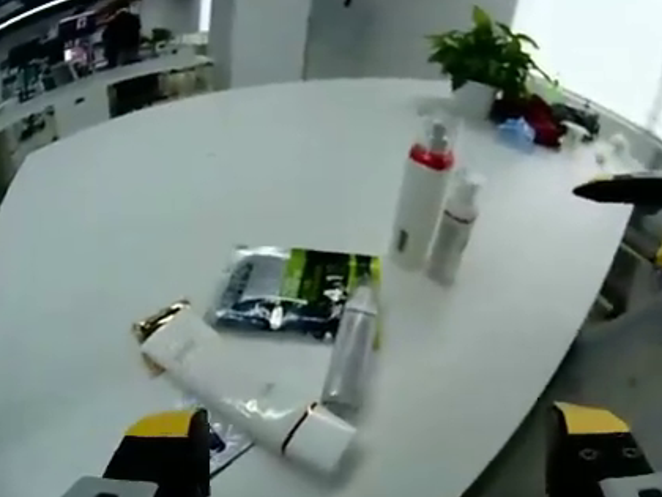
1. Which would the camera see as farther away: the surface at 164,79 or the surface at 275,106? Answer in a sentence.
Of the two, the surface at 164,79 and the surface at 275,106, the farther is the surface at 164,79.
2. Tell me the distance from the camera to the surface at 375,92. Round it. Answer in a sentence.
From where the picture was taken, the surface at 375,92 is about 110 cm away.
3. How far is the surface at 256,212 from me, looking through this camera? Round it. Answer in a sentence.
In camera coordinates, the surface at 256,212 has a depth of 43 cm.
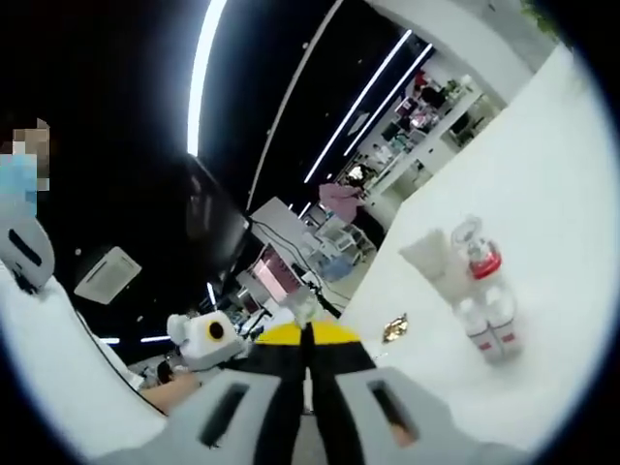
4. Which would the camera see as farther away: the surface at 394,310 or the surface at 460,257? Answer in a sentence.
Of the two, the surface at 394,310 and the surface at 460,257, the farther is the surface at 394,310.
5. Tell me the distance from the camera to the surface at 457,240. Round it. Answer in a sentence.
From where the picture was taken, the surface at 457,240 is about 16 cm away.
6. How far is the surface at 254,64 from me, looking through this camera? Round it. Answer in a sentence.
In camera coordinates, the surface at 254,64 has a depth of 165 cm.
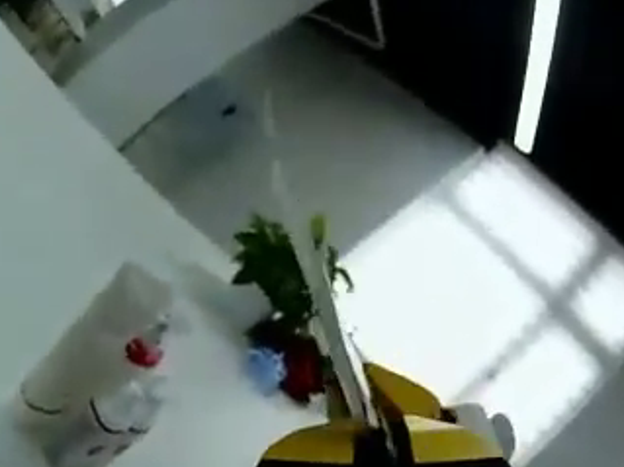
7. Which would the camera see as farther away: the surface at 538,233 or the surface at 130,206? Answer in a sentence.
Of the two, the surface at 538,233 and the surface at 130,206, the farther is the surface at 538,233.
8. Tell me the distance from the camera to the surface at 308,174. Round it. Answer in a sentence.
From where the picture was taken, the surface at 308,174 is about 292 cm away.
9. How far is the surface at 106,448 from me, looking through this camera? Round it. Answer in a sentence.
In camera coordinates, the surface at 106,448 has a depth of 26 cm.
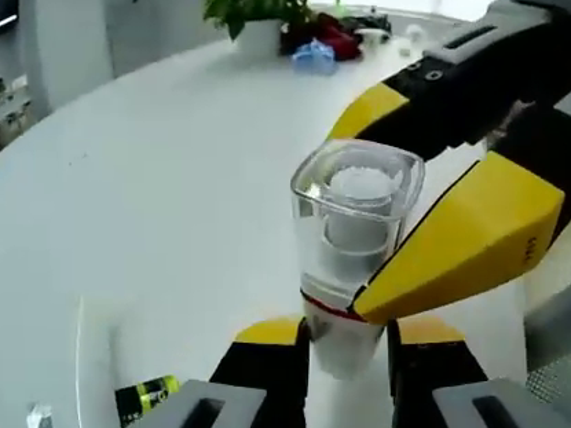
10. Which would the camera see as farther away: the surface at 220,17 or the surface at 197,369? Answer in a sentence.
Of the two, the surface at 220,17 and the surface at 197,369, the farther is the surface at 220,17.
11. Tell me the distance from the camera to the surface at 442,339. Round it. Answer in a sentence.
From where the picture was taken, the surface at 442,339 is about 8 cm away.
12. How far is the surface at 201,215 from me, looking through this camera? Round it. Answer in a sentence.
In camera coordinates, the surface at 201,215 has a depth of 28 cm.
